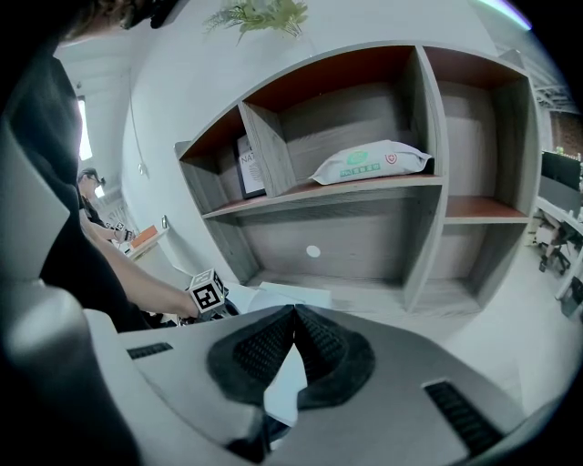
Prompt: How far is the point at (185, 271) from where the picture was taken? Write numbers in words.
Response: one hundred fifty-two centimetres

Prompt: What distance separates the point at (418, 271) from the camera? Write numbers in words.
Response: twenty-five centimetres

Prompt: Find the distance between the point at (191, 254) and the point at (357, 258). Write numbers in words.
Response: one hundred twenty-eight centimetres

